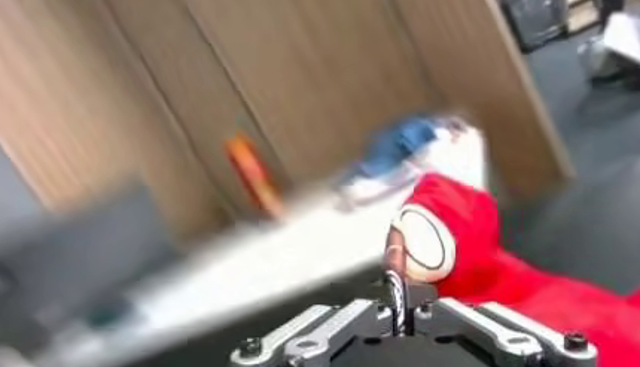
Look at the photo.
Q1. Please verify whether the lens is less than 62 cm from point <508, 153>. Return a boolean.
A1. false

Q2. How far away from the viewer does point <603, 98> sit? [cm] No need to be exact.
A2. About 297 cm.

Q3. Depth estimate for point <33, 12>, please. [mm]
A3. It's roughly 1609 mm from the lens.

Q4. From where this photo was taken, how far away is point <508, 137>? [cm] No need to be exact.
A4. 106 cm or so.

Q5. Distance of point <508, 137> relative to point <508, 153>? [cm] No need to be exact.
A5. About 5 cm.

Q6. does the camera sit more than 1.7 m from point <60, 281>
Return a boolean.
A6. false

